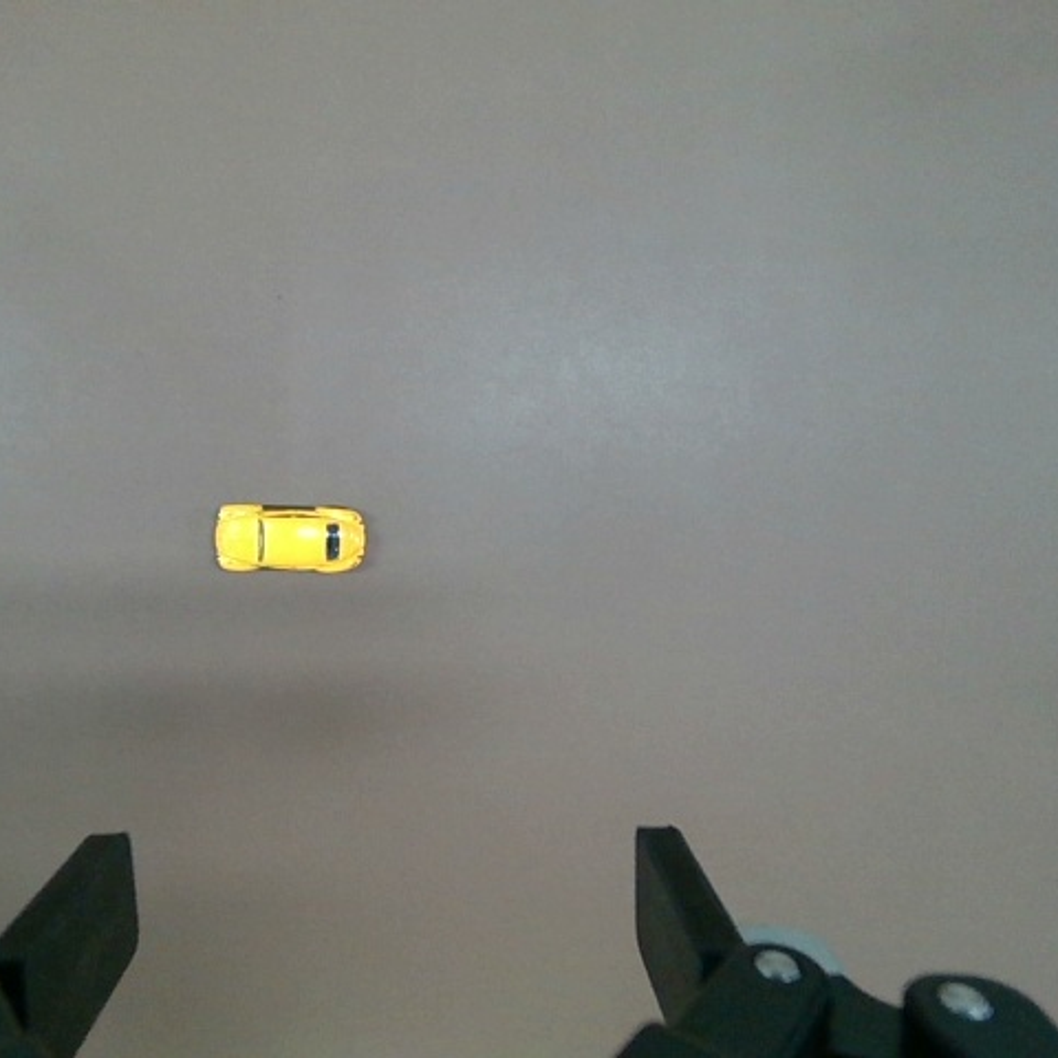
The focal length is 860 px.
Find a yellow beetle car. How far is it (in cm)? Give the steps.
Location: (254, 538)
Opposite edges: (217, 538), (364, 538)
Size in the image = 364 - 217 = 147 px
Real size: about 10.1 cm
Distance from the camera = focal length * real size / size in the image = 860 * 10.1 / 147 = 59.1 cm
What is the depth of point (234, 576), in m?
0.617
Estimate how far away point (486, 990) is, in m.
0.638
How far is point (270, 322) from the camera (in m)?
0.603
